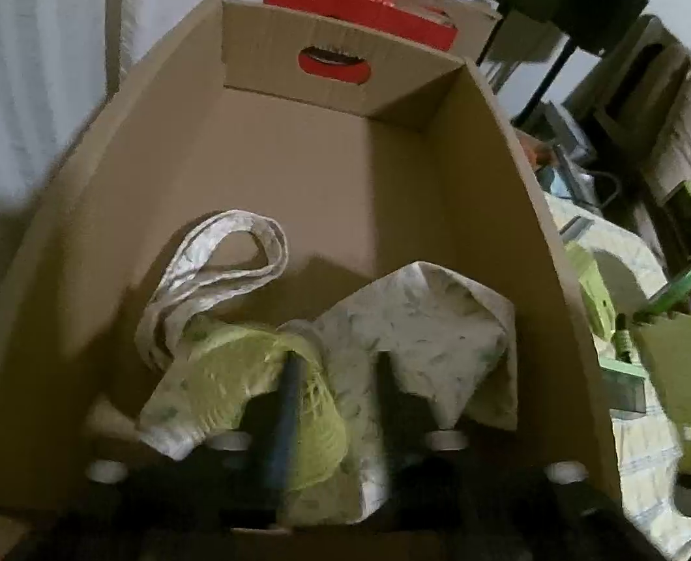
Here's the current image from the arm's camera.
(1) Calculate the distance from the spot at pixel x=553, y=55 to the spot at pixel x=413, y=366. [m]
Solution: 1.171 m
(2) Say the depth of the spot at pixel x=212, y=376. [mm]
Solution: 128 mm
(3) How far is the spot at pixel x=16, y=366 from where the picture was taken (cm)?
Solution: 9.4 cm
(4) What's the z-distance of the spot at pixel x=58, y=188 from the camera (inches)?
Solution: 4.8 in
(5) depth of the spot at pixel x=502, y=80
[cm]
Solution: 100.5 cm
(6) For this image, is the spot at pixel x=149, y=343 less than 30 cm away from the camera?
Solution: yep
